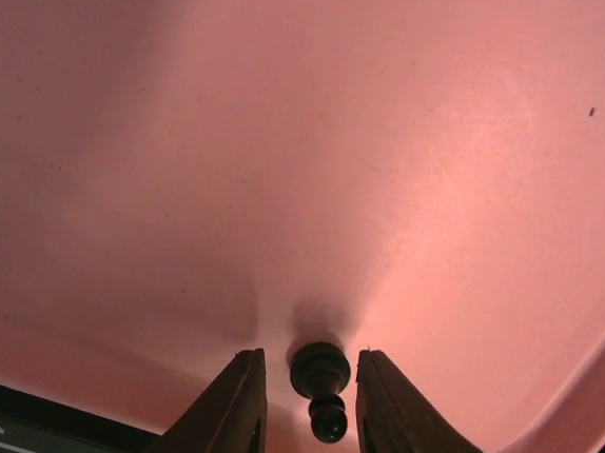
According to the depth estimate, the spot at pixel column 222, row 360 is 10.6 cm from the camera.
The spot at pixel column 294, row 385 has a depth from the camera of 10.5 cm.
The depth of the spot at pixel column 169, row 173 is 9.0 cm.
